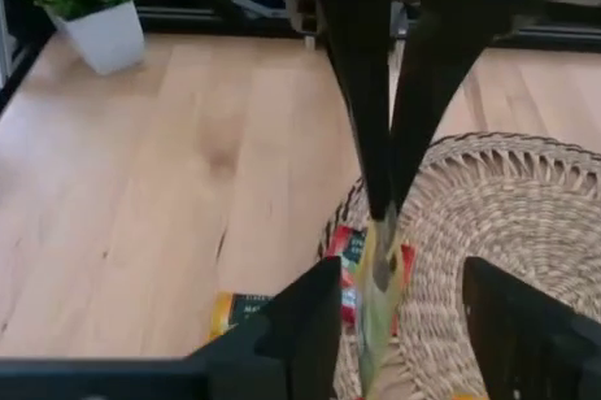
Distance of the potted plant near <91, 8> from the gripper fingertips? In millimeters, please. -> 428
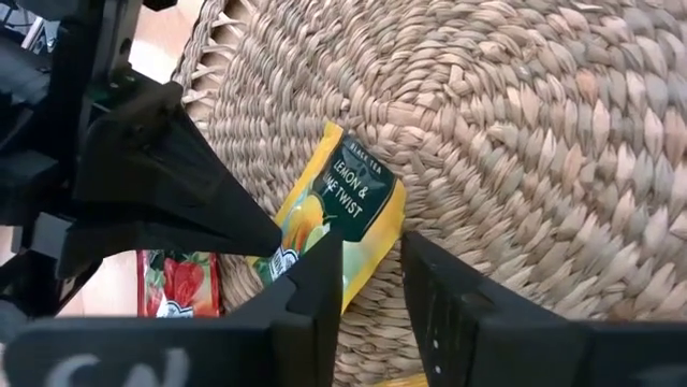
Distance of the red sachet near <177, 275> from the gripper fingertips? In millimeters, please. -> 126
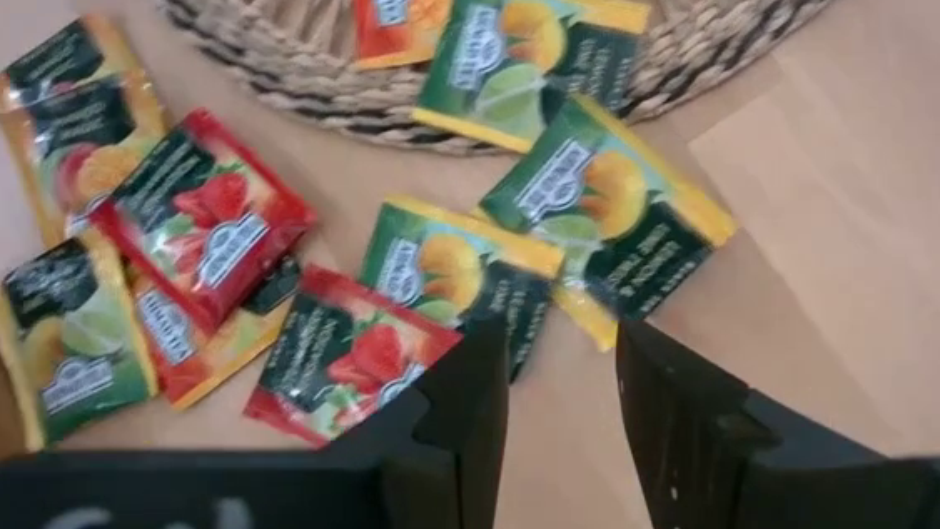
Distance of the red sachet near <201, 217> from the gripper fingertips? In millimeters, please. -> 178
